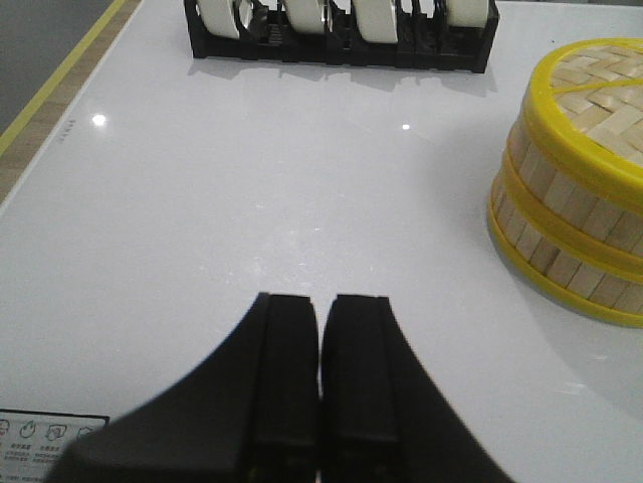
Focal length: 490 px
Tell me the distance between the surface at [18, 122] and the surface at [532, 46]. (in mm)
Straight line: 1793 mm.
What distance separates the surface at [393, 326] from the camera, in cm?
I'd estimate 10.5 cm.
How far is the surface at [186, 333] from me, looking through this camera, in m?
Close to 0.397 m.
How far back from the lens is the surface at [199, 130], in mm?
578 mm from the camera.
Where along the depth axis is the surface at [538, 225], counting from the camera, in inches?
Depth: 15.9 in.
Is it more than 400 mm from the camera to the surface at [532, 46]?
Yes.
